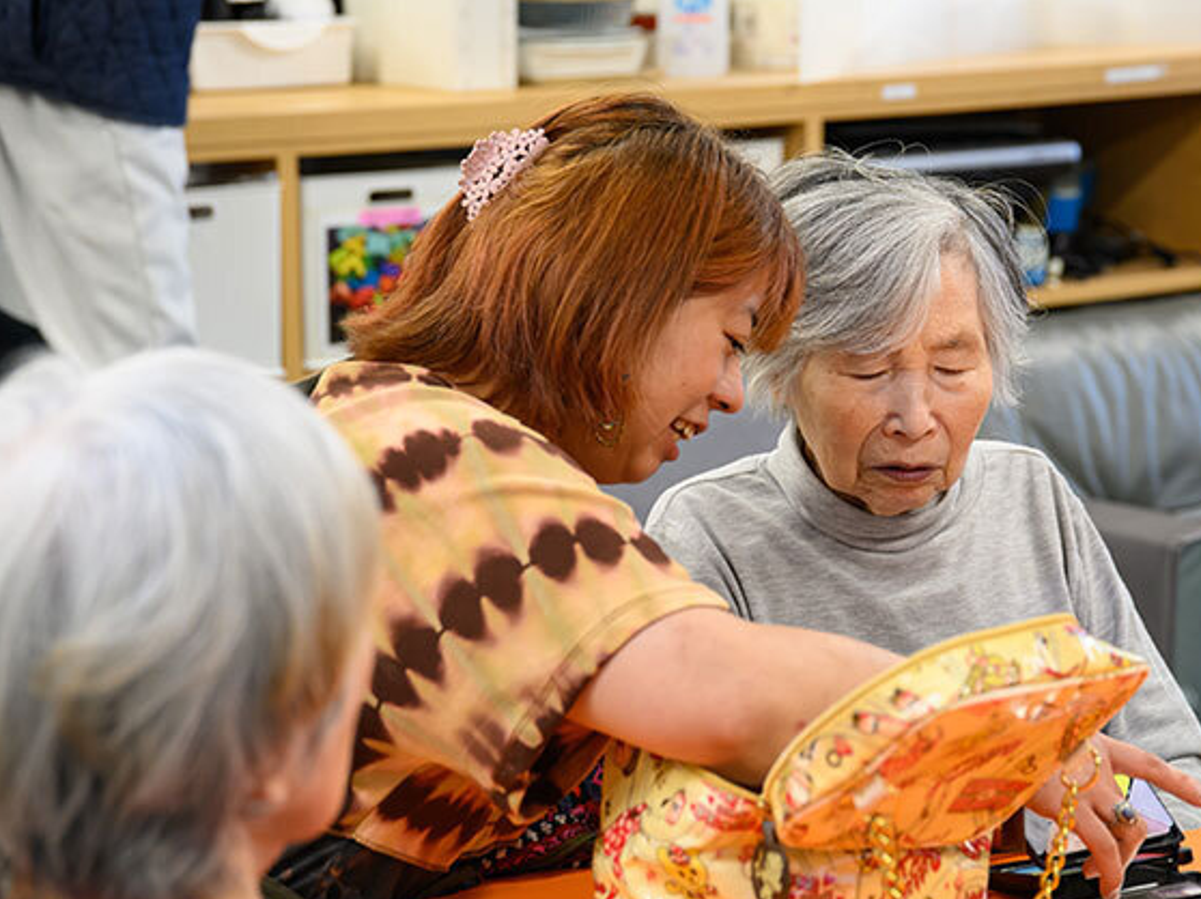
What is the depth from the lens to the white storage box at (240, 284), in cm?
289.8
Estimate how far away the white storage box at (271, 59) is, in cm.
310.0
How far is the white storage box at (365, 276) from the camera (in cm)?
298.8
